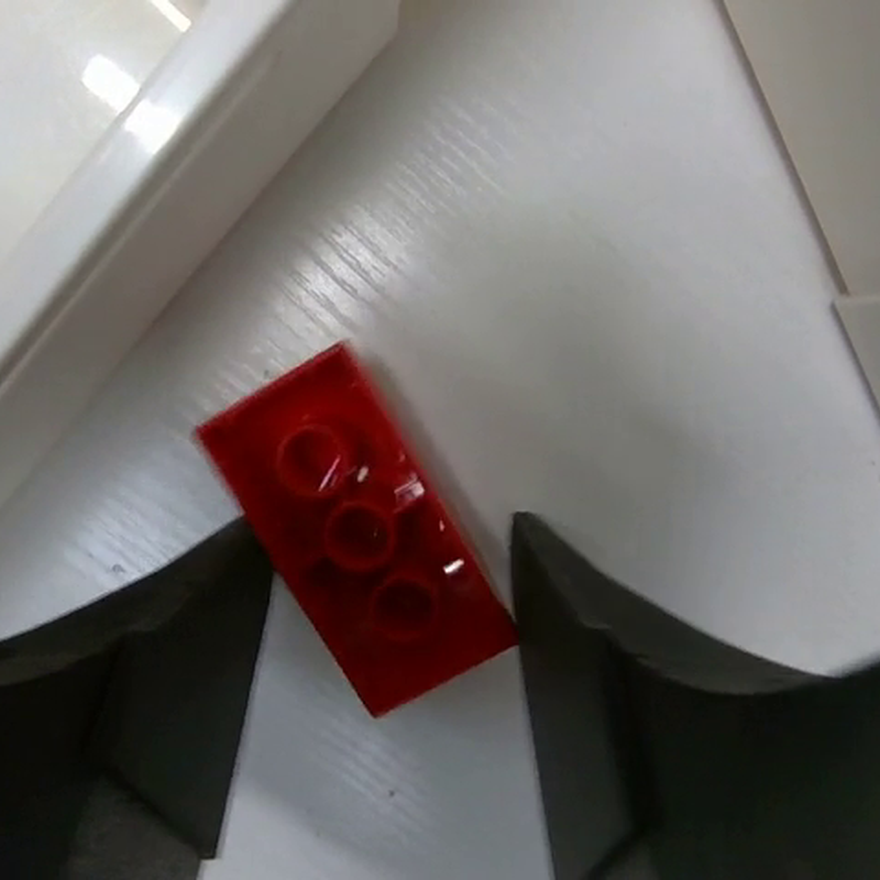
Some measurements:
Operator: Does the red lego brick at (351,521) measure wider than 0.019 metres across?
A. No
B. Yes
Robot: B
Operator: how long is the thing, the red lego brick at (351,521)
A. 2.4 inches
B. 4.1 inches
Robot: A
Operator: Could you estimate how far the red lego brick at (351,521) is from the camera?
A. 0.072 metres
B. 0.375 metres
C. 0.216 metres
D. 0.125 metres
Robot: D
